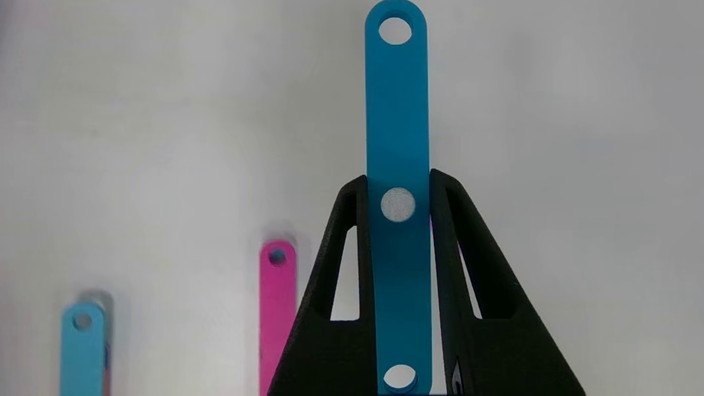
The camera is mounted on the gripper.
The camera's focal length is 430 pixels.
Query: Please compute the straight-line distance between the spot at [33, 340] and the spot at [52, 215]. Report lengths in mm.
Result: The distance is about 66 millimetres.
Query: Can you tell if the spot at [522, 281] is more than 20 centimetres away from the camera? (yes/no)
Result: yes
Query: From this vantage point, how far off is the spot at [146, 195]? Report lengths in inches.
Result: Somewhere near 9.2 inches.
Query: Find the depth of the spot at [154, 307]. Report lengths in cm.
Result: About 23.4 centimetres from the camera.
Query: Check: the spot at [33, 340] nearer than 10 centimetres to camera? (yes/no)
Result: no
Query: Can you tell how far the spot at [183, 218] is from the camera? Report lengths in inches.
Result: Roughly 9.3 inches from the viewpoint.
